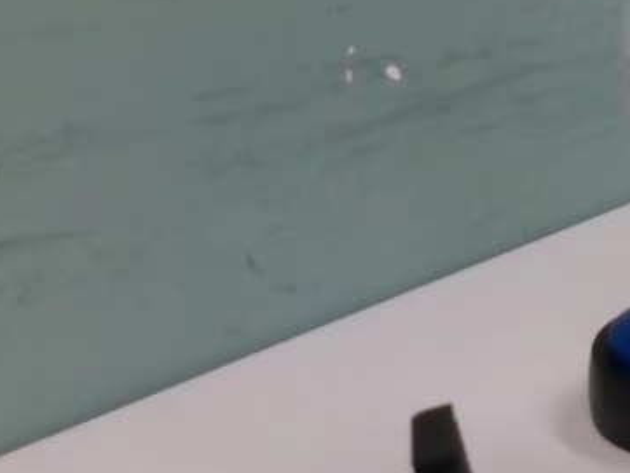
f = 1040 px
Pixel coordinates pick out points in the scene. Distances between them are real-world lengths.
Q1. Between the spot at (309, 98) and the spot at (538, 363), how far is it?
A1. 0.191 meters.

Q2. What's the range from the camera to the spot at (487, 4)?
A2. 0.590 meters.

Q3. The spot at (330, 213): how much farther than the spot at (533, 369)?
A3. 0.111 meters.

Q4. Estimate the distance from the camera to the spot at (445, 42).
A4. 0.584 meters.

